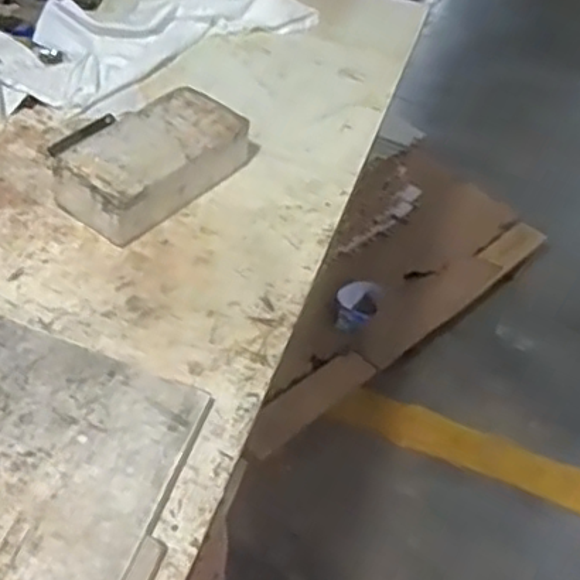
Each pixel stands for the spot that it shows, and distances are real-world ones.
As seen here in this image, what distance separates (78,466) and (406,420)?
1292mm

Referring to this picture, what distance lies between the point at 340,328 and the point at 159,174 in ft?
3.579

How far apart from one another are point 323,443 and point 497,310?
687 mm

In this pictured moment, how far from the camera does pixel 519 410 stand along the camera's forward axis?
1845mm

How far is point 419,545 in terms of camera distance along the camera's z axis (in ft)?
5.226

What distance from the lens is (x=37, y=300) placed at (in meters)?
0.721

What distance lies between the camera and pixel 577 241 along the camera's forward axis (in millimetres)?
2390

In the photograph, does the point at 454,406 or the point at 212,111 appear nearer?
the point at 212,111

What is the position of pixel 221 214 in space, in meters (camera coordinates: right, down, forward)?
(-0.076, -0.082, 0.852)

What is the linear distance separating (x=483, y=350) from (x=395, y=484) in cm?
47.0

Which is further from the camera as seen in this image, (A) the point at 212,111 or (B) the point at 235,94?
(B) the point at 235,94

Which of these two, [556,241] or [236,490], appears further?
[556,241]

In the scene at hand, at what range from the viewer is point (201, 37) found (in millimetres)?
1108

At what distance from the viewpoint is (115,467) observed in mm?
596

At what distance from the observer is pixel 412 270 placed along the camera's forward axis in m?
1.997

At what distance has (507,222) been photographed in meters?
2.317

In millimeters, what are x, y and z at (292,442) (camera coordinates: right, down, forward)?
(0, 321, 1688)

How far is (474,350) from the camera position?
1.967m

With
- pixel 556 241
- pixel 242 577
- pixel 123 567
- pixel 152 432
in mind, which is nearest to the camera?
pixel 123 567

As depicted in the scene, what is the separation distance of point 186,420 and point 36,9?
0.688 metres

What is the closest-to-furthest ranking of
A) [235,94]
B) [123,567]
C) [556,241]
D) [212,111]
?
[123,567] < [212,111] < [235,94] < [556,241]

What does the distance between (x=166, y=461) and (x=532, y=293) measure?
5.847 feet

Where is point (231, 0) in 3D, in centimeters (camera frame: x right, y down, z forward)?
(-8.6, -41.2, 112.4)
